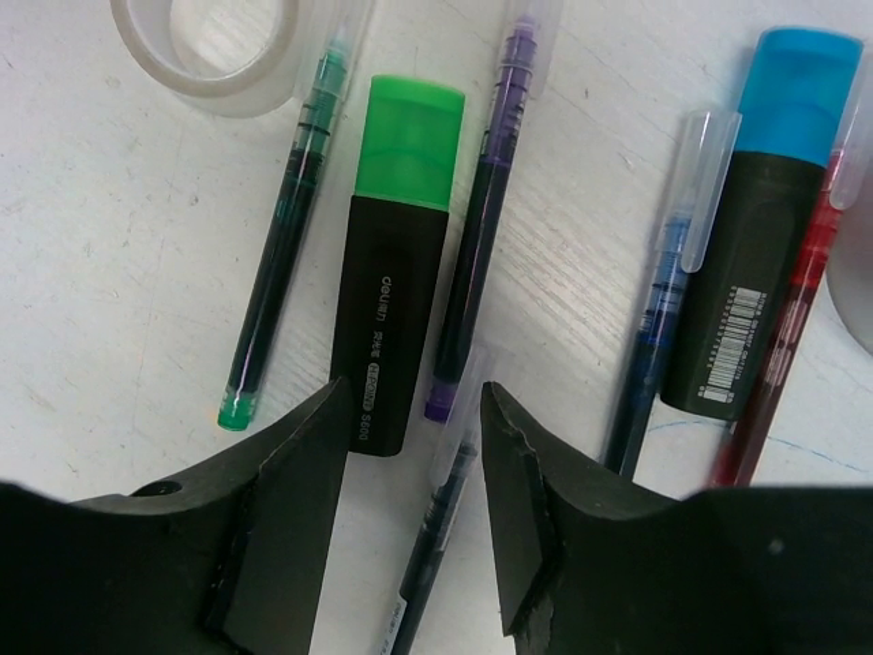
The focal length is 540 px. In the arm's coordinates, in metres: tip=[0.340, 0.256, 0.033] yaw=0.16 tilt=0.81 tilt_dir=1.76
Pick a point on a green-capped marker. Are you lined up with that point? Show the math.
Green-capped marker: at (397, 302)
Going straight down, the gripper lands at: (415, 391)
Offset right in the picture ≈ -0.004 m
Offset up in the picture ≈ 0.026 m
Picture right, in the arm's axes = (cos(yaw), sin(yaw)) = (cos(0.16), sin(0.16)) = (0.987, 0.159)
Picture up, in the arm's axes = (-sin(yaw), cos(yaw)) = (-0.159, 0.987)
Move = offset right · picture right + offset up · picture up = -0.004 · (0.987, 0.159) + 0.026 · (-0.159, 0.987) = (-0.008, 0.025) m
New position = tip + move = (0.340, 0.256) + (-0.008, 0.025) = (0.332, 0.281) m
Length of the move = √((-0.008)² + 0.025²) = 0.026 m
Lined up (within 0.02 m)? 0.026 ≥ 0.02, so no
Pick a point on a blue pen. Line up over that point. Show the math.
Blue pen: at (662, 314)
Going straight down, the gripper lands at: (415, 391)
Offset right in the picture ≈ 0.070 m
Offset up in the picture ≈ 0.022 m
Picture right, in the arm's axes = (cos(yaw), sin(yaw)) = (cos(0.16), sin(0.16)) = (0.987, 0.159)
Picture up, in the arm's axes = (-sin(yaw), cos(yaw)) = (-0.159, 0.987)
Move = offset right · picture right + offset up · picture up = 0.070 · (0.987, 0.159) + 0.022 · (-0.159, 0.987) = (0.066, 0.033) m
New position = tip + move = (0.340, 0.256) + (0.066, 0.033) = (0.406, 0.289) m
Length of the move = √(0.066² + 0.033²) = 0.074 m
Lined up already (within 0.02 m)? 0.074 ≥ 0.02, so no
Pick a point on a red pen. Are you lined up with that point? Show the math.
Red pen: at (785, 335)
Going straight down, the gripper lands at: (415, 391)
Offset right in the picture ≈ 0.105 m
Offset up in the picture ≈ 0.017 m
Picture right, in the arm's axes = (cos(yaw), sin(yaw)) = (cos(0.16), sin(0.16)) = (0.987, 0.159)
Picture up, in the arm's axes = (-sin(yaw), cos(yaw)) = (-0.159, 0.987)
Move = offset right · picture right + offset up · picture up = 0.105 · (0.987, 0.159) + 0.017 · (-0.159, 0.987) = (0.101, 0.033) m
New position = tip + move = (0.340, 0.256) + (0.101, 0.033) = (0.441, 0.289) m
Length of the move = √(0.101² + 0.033²) = 0.106 m
Lined up (within 0.02 m)? 0.106 ≥ 0.02, so no
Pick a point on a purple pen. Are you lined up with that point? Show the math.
Purple pen: at (480, 232)
Going straight down, the gripper lands at: (415, 391)
Offset right in the picture ≈ 0.019 m
Offset up in the picture ≈ 0.046 m
Picture right, in the arm's axes = (cos(yaw), sin(yaw)) = (cos(0.16), sin(0.16)) = (0.987, 0.159)
Picture up, in the arm's axes = (-sin(yaw), cos(yaw)) = (-0.159, 0.987)
Move = offset right · picture right + offset up · picture up = 0.019 · (0.987, 0.159) + 0.046 · (-0.159, 0.987) = (0.011, 0.048) m
New position = tip + move = (0.340, 0.256) + (0.011, 0.048) = (0.351, 0.304) m
Length of the move = √(0.011² + 0.048²) = 0.049 m
Lined up (within 0.02 m)? 0.049 ≥ 0.02, so no
